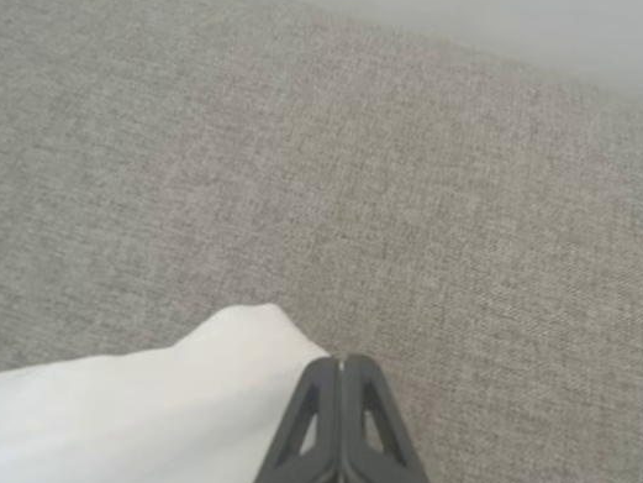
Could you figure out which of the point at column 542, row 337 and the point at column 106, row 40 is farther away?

point at column 106, row 40

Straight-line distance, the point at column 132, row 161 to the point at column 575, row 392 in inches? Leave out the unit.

4.2

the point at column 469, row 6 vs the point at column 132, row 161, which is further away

point at column 469, row 6

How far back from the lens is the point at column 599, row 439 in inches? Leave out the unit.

4.2

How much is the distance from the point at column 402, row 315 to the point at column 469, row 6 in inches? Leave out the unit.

9.3

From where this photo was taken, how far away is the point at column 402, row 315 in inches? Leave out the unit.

4.8

